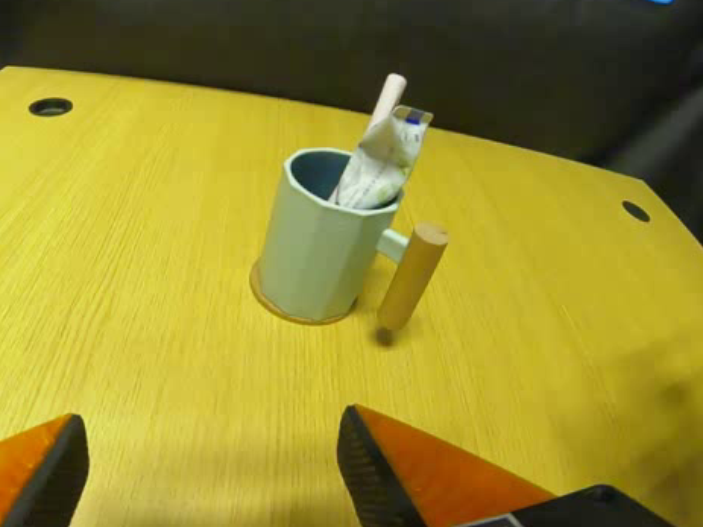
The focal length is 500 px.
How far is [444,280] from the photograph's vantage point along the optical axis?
423mm

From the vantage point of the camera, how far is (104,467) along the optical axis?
0.21 metres

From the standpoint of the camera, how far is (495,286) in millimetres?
437

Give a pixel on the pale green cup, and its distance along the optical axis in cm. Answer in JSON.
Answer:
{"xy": [316, 245], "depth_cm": 28.3}

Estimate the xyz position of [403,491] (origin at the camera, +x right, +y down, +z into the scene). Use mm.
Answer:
(16, 64, 109)

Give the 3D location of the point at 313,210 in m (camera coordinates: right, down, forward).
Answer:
(-0.021, -0.033, 0.267)

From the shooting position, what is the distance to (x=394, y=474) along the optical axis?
0.12 m

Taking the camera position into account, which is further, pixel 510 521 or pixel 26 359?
pixel 26 359

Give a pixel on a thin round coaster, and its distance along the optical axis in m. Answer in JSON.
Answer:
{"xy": [290, 313], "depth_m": 0.331}

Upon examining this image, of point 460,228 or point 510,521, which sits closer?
point 510,521

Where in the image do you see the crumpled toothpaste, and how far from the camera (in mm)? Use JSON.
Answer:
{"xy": [375, 163], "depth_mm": 259}

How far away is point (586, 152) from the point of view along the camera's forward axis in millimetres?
779

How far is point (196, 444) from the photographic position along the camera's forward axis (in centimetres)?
24.1

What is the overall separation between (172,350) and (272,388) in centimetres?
6.8

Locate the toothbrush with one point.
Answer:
(386, 102)

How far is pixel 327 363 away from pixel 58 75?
1.885 ft

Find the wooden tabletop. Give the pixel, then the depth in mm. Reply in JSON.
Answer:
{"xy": [34, 269], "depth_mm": 290}

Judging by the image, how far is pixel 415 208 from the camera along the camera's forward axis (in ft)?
1.66

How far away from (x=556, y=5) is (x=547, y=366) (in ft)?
1.87

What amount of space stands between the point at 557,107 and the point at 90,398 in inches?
30.31

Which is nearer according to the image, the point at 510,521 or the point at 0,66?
the point at 510,521

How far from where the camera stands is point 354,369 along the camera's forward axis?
0.32 meters
